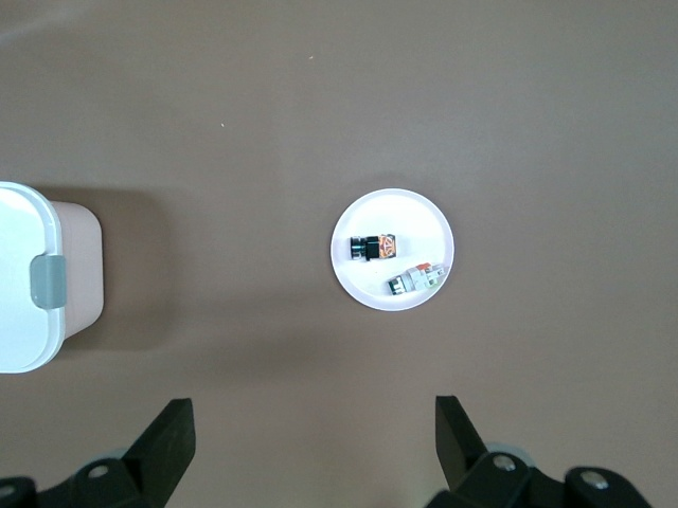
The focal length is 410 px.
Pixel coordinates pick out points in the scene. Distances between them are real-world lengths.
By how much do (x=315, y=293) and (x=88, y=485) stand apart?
545 mm

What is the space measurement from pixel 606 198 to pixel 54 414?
3.113 ft

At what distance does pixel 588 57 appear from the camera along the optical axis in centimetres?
59.9

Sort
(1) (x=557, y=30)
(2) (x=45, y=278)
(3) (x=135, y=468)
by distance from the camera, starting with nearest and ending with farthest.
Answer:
(3) (x=135, y=468), (2) (x=45, y=278), (1) (x=557, y=30)

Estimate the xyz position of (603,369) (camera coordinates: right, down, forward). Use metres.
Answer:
(0.414, 0.181, 0.643)

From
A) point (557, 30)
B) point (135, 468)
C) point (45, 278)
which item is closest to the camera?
point (135, 468)

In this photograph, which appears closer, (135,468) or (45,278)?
(135,468)

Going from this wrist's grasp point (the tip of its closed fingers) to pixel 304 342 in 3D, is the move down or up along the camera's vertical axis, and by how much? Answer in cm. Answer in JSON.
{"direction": "down", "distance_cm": 7.8}

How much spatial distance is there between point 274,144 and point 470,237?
33.2cm

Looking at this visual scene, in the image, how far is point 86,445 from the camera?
678 millimetres

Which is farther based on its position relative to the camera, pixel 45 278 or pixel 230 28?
pixel 230 28

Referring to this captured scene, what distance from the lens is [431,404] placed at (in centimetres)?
65.5

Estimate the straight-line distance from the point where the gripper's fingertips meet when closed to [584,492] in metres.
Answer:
0.10

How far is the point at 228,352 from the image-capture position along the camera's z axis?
0.66 metres

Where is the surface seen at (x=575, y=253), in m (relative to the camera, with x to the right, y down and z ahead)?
(0.361, -0.003, 0.627)

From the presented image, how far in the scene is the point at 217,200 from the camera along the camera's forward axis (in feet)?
2.08

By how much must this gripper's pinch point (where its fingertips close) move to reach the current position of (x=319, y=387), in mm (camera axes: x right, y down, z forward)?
(-25, 153, 493)

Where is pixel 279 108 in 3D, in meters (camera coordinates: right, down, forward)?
(-0.094, -0.223, 0.618)

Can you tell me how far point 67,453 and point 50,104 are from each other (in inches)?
22.39

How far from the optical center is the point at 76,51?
618mm

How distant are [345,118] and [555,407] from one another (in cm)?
56.4

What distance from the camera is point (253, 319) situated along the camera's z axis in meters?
0.65

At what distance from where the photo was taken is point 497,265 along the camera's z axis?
0.63m

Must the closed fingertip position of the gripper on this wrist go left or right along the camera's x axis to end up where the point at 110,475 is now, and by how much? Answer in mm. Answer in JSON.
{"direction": "left", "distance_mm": 47}

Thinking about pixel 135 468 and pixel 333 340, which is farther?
pixel 333 340

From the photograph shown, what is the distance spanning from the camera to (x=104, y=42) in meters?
0.62

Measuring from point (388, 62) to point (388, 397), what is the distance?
0.52 metres
